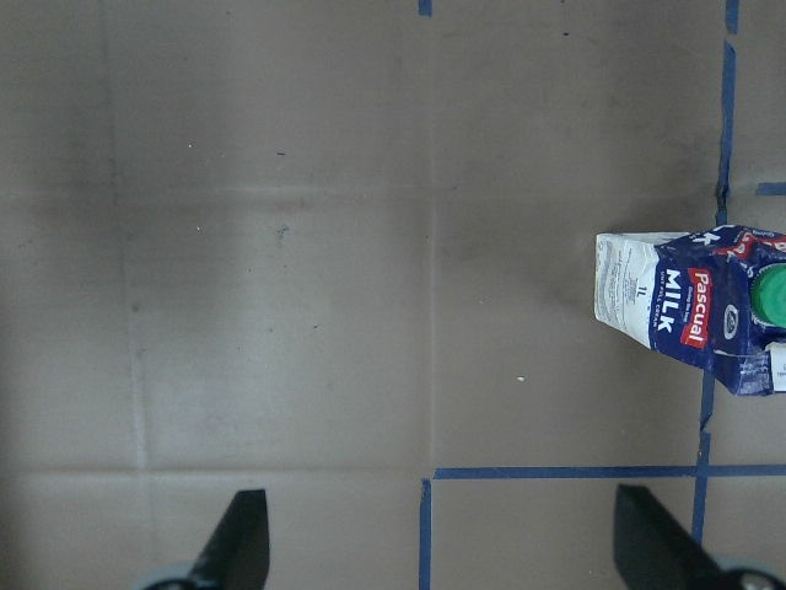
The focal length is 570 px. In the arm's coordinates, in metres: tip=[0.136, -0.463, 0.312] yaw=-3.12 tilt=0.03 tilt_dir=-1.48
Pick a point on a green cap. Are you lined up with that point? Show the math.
Green cap: pixel (768, 291)
Where the gripper would land: (414, 337)
Offset right in the image ≈ 0.168 m
Offset up in the image ≈ 0.047 m
Image right, in the arm's axes = (cos(yaw), sin(yaw)) = (cos(-3.12), sin(-3.12)) = (-1.000, -0.022)
Image up, in the arm's axes = (-sin(yaw), cos(yaw)) = (0.022, -1.000)
Move = offset right × image right + offset up × image up = 0.168 × (-1.000, -0.022) + 0.047 × (0.022, -1.000) = (-0.167, -0.051) m
New position = tip + move = (0.136, -0.463) + (-0.167, -0.051) = (-0.031, -0.514) m
Distance to move = √((-0.167)² + (-0.051)²) = 0.175 m
Lined up (within 0.02 m)? 0.175 ≥ 0.02, so no
